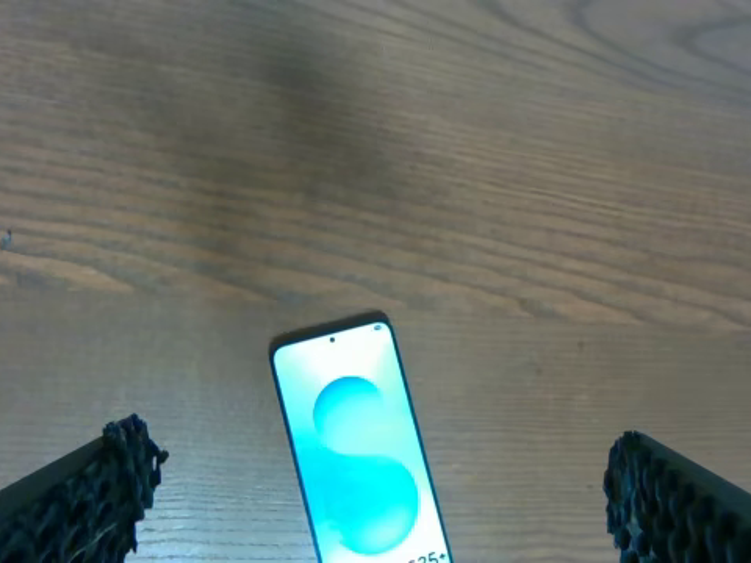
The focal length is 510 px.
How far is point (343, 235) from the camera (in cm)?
32.1
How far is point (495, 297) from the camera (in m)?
0.342
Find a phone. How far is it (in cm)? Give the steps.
Location: (374, 521)
Edges: (296, 465), (419, 434)
Size in pixels = sqrt((419 - 296)^2 + (465 - 434)^2) = 127 px
Real size ≈ 7.4 cm
Distance from the camera = focal length * real size / size in pixels = 510 * 7.4 / 127 = 29.7 cm
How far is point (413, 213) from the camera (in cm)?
33.6
